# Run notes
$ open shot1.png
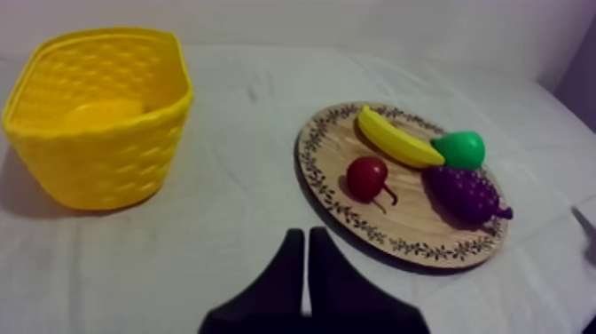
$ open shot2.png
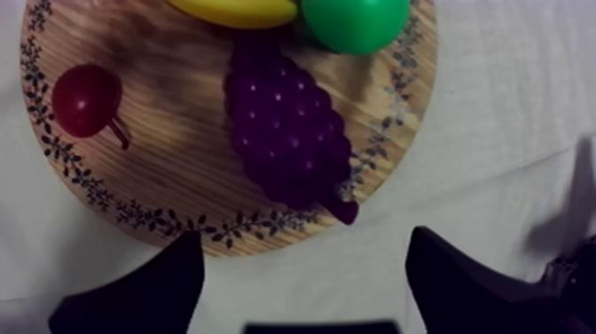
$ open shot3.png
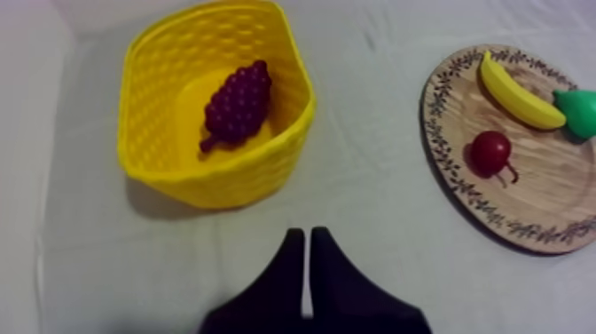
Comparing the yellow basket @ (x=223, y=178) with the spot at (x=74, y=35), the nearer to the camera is the yellow basket @ (x=223, y=178).
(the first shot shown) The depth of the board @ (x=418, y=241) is 0.366 m.
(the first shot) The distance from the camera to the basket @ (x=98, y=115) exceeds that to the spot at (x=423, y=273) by 0.066 m.
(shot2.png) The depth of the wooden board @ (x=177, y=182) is 0.245 m.
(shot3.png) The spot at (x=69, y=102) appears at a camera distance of 0.481 m.
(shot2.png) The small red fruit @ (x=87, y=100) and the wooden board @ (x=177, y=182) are 0.092 m apart.
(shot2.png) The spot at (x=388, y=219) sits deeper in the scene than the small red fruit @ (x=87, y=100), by 0.093 m.
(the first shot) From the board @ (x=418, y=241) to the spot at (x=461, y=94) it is 0.536 m.
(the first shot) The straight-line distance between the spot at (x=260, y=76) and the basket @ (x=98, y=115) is 0.284 m.
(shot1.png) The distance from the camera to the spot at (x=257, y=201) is 0.374 m.
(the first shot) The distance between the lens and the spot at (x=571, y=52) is 1.075 m.
